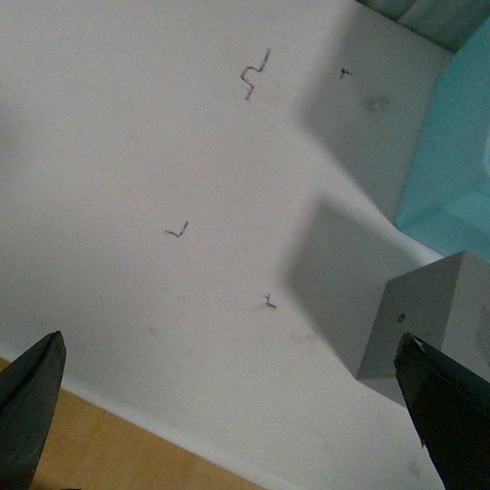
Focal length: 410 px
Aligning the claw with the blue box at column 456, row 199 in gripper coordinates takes 7.3 in right and 1.7 in down.
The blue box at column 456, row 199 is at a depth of 11.3 in.
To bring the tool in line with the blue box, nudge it right.
